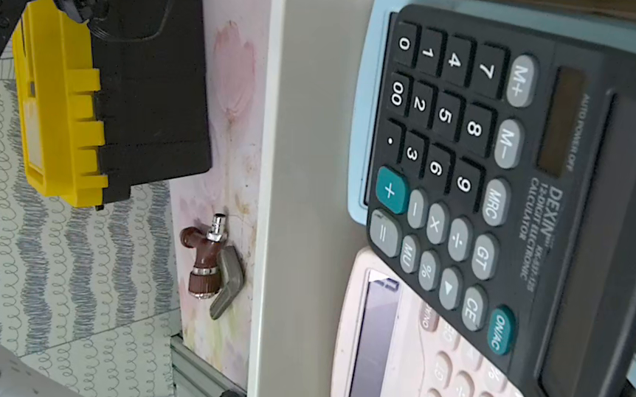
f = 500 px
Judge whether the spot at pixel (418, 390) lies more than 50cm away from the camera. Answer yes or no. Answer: no
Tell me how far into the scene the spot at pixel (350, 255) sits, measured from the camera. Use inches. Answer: 11.6in
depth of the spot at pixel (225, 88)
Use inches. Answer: 24.3in
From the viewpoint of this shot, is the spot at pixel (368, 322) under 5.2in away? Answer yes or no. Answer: no
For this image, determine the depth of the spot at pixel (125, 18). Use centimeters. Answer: 57.4cm
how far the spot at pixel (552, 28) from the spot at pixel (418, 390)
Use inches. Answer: 7.3in
